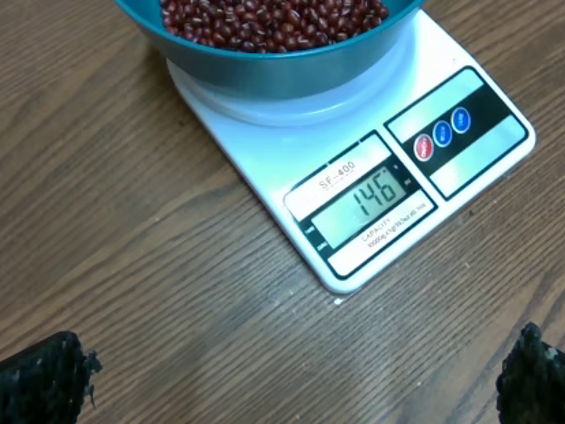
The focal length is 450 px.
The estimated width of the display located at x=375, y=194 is two centimetres.
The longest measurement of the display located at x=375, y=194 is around five centimetres.
